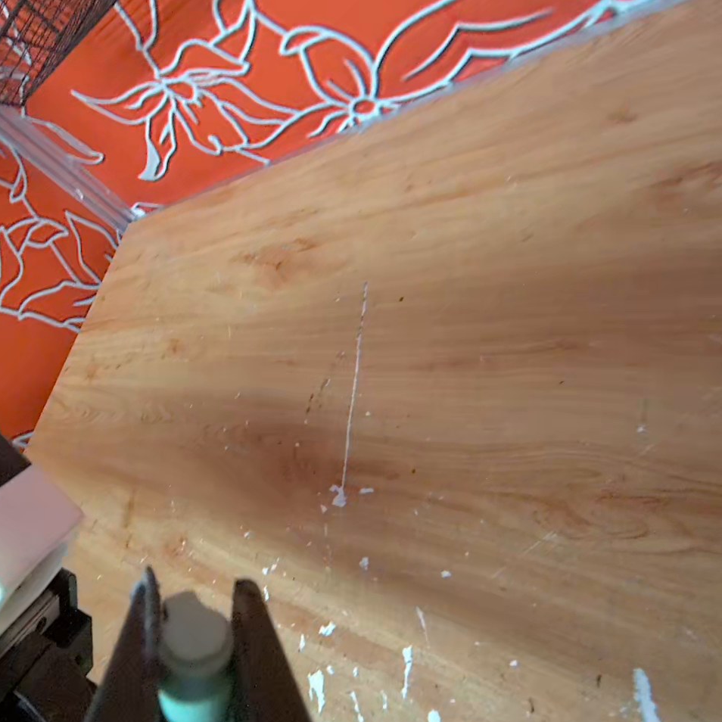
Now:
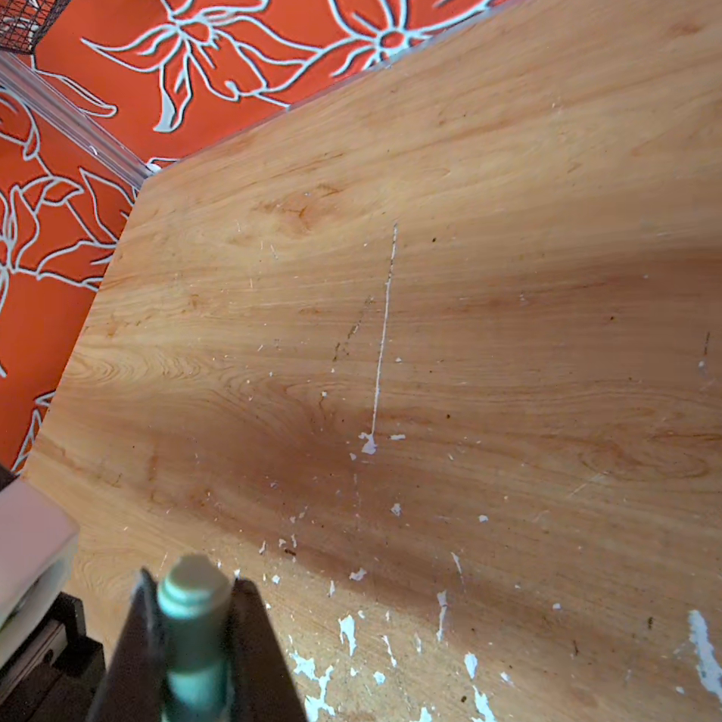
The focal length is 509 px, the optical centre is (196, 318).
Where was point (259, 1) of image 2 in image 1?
[241, 66]
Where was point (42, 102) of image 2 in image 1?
[30, 147]
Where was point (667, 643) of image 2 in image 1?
[614, 701]
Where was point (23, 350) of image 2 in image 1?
[2, 390]
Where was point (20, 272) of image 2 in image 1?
[2, 312]
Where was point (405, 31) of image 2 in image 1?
[376, 100]
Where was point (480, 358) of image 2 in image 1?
[443, 415]
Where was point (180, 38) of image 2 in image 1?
[166, 94]
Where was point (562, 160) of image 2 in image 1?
[516, 231]
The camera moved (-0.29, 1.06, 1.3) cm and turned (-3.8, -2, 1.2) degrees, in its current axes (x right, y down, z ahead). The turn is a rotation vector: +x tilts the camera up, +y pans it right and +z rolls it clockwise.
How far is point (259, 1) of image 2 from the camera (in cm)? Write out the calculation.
Same point in image 1: (241, 66)
Lens distortion: small, but non-square pixels can throw off triangulation
Depth ≈ 55.2 cm
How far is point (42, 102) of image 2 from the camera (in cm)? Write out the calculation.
Same point in image 1: (30, 147)
Lens distortion: small, but non-square pixels can throw off triangulation
Depth ≈ 83.2 cm
